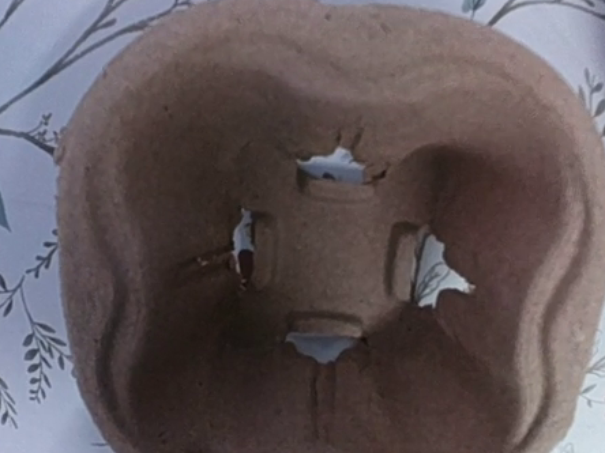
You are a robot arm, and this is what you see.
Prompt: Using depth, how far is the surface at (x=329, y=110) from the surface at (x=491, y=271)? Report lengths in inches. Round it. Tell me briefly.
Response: It's about 2 inches.

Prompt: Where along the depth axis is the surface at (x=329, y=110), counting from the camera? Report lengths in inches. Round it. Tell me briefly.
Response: The surface at (x=329, y=110) sits about 3 inches away.

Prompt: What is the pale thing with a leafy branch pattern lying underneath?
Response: a patterned surface covering

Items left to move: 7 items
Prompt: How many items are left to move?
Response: There are 7 items left to move.

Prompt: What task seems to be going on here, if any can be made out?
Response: unclear, no action is visible

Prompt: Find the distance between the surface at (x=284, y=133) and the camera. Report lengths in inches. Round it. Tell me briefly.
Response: Roughly 4 inches.

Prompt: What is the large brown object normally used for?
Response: carrying takeaway drinks

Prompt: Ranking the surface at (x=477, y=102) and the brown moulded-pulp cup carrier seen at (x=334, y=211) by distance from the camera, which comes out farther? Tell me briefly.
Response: My answer is the brown moulded-pulp cup carrier seen at (x=334, y=211).

